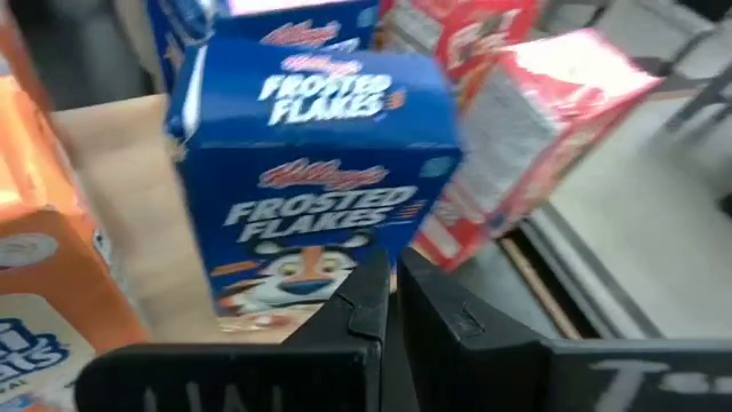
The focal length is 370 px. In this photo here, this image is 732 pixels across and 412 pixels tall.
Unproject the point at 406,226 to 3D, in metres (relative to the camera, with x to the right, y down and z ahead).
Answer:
(0.015, 0.007, 0.130)

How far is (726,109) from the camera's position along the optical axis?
2508mm

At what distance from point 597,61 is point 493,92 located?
49 mm

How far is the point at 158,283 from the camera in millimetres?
179

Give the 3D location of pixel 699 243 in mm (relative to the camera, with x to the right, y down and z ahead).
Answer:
(1497, 168, 1643)

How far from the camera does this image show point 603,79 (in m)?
0.15

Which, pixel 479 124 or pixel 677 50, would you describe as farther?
pixel 677 50

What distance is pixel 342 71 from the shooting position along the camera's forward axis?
0.11 metres

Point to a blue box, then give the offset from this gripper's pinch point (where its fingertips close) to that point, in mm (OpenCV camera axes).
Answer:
[315, 184], offset (-24, -24, -5)

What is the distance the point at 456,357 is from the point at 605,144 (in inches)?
91.49

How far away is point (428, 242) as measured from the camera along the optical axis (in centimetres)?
21.6

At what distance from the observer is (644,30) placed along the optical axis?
3.16 meters

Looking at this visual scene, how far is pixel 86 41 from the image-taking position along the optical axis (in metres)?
0.34

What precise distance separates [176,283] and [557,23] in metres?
3.26

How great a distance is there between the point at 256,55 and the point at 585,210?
180.5cm

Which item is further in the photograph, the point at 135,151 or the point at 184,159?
the point at 135,151

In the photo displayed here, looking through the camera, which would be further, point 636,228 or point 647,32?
point 647,32

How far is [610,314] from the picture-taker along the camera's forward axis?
0.867ft
